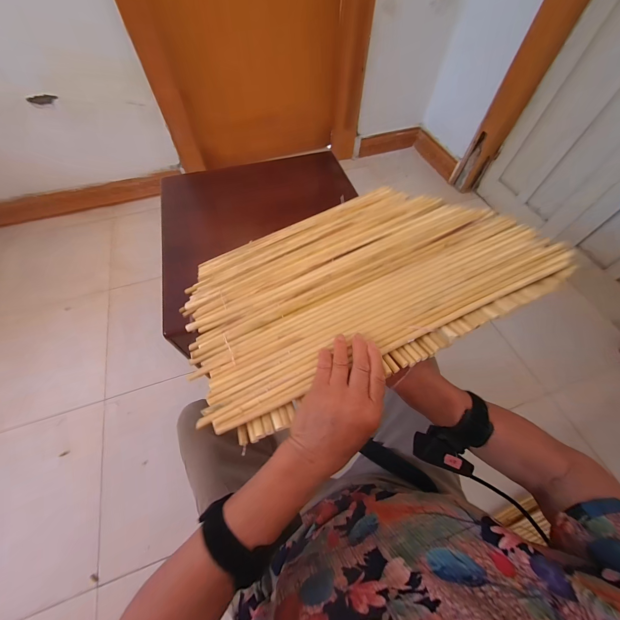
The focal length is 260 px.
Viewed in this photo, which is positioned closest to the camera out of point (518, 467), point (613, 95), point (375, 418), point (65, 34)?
point (375, 418)

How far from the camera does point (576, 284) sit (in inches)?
40.78

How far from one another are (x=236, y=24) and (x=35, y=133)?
936 mm

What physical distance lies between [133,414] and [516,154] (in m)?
1.799

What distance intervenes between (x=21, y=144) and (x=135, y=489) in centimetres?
140.3

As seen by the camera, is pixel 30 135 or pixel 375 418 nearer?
pixel 375 418

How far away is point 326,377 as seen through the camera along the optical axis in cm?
26.5

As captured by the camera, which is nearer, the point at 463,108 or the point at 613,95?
the point at 613,95

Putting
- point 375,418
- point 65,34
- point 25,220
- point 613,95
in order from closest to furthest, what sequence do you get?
point 375,418 < point 613,95 < point 65,34 < point 25,220

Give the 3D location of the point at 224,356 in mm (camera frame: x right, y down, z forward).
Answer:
(-116, 63, 353)

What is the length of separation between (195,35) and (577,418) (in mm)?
1915

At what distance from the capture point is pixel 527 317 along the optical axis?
93.0cm

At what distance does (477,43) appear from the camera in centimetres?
105.7

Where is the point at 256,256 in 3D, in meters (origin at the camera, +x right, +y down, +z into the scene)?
(-0.107, -0.108, 0.525)

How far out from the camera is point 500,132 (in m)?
1.150

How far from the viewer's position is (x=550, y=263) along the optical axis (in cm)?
31.4

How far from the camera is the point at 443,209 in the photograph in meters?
0.457

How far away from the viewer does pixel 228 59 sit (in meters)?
1.171

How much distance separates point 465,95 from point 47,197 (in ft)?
6.455

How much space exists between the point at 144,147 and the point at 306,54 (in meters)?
0.919

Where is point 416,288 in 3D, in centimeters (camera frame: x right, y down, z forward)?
(14.0, -2.8, 34.3)

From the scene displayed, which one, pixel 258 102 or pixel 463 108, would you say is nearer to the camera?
pixel 463 108

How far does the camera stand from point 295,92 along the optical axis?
1.349 m
